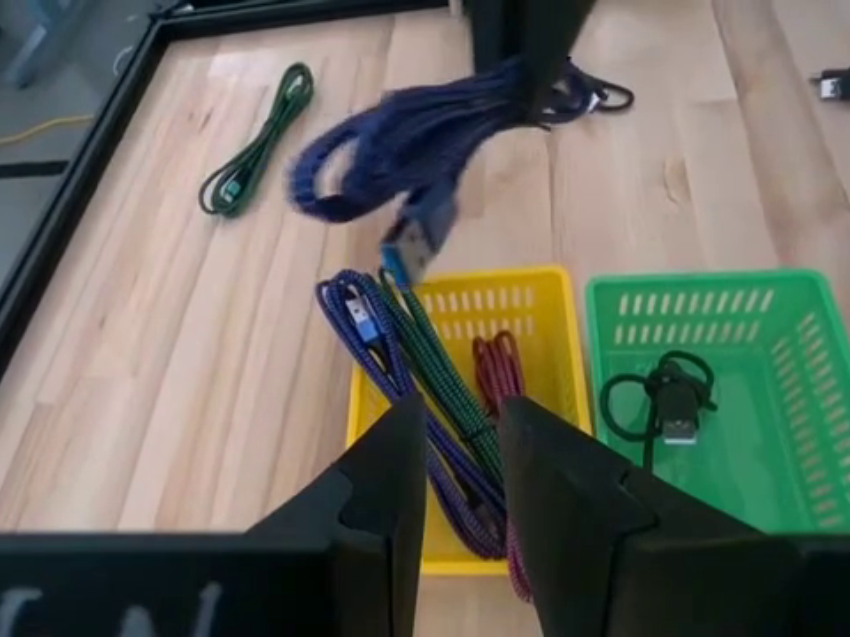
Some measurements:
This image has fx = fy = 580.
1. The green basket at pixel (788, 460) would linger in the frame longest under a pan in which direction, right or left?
right
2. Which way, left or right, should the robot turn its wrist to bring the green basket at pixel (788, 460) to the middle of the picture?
right
